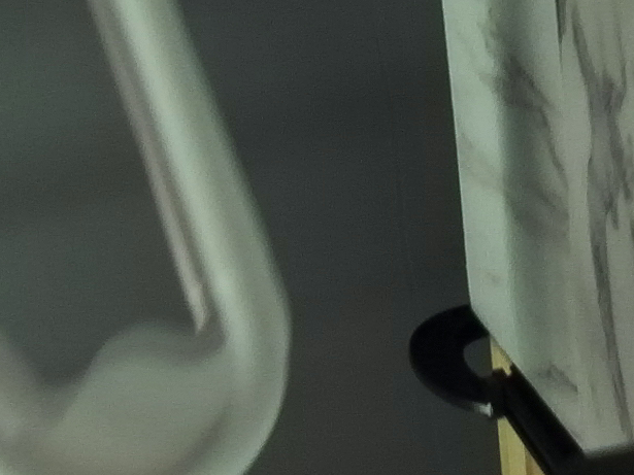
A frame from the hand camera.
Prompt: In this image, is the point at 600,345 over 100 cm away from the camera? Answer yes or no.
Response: No.

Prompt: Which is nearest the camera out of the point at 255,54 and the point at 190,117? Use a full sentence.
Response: Of the point at 255,54 and the point at 190,117, nearest the camera position is the point at 190,117.

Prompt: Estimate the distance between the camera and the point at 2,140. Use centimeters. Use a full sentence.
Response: The camera sees the point at 2,140 at a depth of 72.2 cm.

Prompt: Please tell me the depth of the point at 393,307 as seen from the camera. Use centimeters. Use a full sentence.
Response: The range from the camera to the point at 393,307 is 82.8 cm.

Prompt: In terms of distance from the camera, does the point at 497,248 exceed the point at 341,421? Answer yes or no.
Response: No.

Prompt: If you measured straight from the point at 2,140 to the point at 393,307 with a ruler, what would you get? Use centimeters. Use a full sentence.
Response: distance from the point at 2,140 to the point at 393,307 is roughly 28.8 cm

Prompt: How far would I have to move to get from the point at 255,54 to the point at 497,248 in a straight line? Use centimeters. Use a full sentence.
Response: The distance from the point at 255,54 to the point at 497,248 is 21.0 cm.

